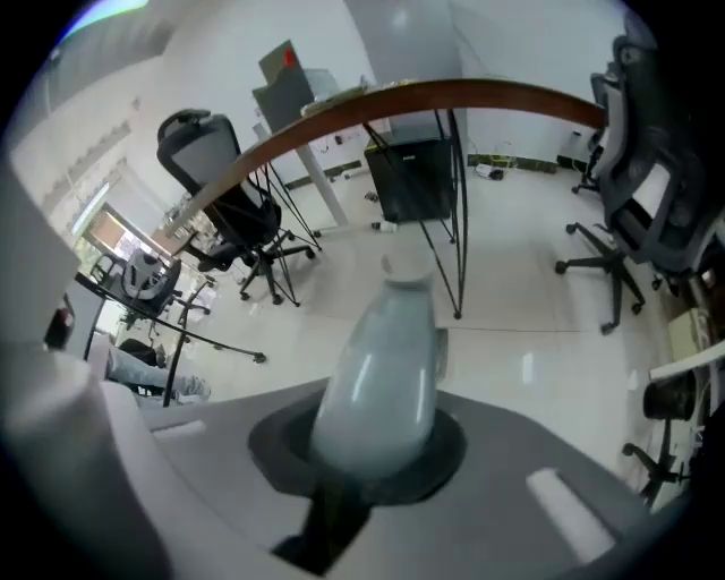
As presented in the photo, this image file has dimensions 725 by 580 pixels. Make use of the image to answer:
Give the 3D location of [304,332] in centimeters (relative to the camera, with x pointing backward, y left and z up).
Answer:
(-87.0, 32.4, -22.4)

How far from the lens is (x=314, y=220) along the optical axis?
1437 millimetres

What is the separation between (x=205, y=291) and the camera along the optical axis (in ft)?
4.91

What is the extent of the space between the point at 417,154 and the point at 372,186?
33.25 inches

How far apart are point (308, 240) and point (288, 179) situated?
4.675ft

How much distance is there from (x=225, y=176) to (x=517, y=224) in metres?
1.32

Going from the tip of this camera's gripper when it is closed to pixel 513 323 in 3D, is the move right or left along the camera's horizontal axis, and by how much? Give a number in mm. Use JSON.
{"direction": "right", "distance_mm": 639}

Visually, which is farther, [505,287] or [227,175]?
[505,287]

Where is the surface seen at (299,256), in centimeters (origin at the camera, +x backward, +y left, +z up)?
(-121.7, 48.7, 25.3)

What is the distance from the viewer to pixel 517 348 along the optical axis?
53.5 cm

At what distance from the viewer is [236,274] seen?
4.612ft

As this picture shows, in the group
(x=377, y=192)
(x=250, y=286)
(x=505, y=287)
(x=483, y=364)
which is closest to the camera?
(x=483, y=364)

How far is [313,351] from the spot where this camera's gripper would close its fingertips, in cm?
77.5

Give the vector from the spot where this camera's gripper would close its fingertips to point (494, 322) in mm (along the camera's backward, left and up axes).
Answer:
(-512, -556, -82)

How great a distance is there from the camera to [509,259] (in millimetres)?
725

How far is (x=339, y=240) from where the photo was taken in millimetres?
1169

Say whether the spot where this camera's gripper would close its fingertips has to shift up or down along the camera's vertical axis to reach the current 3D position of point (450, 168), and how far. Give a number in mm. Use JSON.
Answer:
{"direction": "up", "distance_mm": 670}

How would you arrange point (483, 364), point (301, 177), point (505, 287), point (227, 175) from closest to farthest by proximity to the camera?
point (227, 175)
point (483, 364)
point (505, 287)
point (301, 177)

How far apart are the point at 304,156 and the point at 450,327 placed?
1146 millimetres

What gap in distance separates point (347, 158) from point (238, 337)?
2.11 meters

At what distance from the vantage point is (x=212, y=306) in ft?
4.27

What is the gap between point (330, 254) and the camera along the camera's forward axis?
3.675 ft

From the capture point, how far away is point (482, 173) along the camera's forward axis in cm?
105.7

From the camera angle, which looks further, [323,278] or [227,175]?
[323,278]

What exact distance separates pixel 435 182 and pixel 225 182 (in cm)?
95.0

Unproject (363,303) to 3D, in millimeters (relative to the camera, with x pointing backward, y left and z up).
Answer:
(-859, 10, -64)

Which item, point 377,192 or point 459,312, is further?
point 377,192
